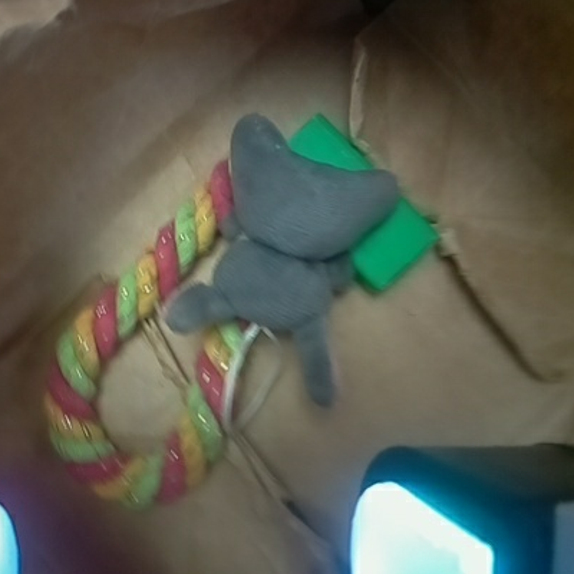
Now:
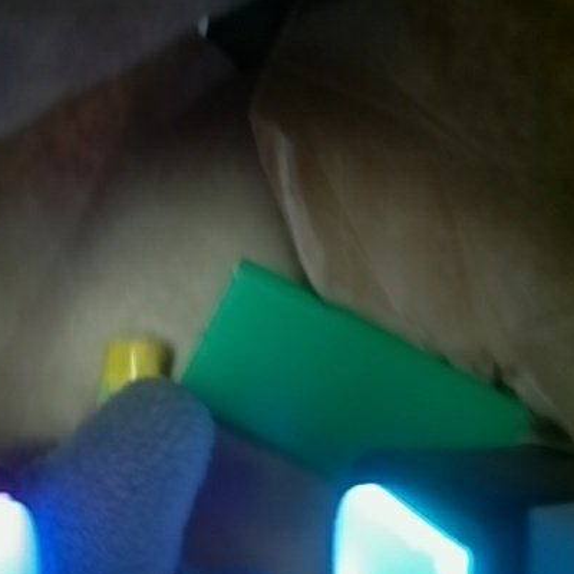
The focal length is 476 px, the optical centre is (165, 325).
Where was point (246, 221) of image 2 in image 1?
[333, 99]
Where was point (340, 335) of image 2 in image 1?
[355, 164]
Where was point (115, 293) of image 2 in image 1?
[247, 110]
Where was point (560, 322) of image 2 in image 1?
[486, 222]
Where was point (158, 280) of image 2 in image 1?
[272, 112]
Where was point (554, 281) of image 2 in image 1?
[494, 200]
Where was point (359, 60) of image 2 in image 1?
[432, 32]
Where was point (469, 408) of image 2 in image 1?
[404, 224]
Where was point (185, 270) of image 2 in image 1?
[289, 113]
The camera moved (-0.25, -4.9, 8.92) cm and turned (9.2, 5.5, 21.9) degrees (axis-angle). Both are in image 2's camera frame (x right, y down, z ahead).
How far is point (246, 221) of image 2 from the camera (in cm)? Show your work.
Match in image 1: (333, 99)
Lens distortion: too large to triangulate
Depth by eye ≈ 10.5 cm
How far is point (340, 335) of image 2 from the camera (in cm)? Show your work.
Match in image 1: (355, 164)
Lens distortion: small
Corrected for the turn = (355, 164) rotated by (-9.2, -5.5, -21.9) degrees = (243, 201)
Parallax in y = 201 - 335 = -134 px
Pixels from centre = 201 - 325 = -124 px
Depth = (focal length × move down - pixels from centre × move ahead) / parallax = (476 × (-4.9) - (-124) × 8.92) / (-134) = (-2332.4 - (-1106.08)) / (-134) = -1226.32 / (-134) = 9.2 cm
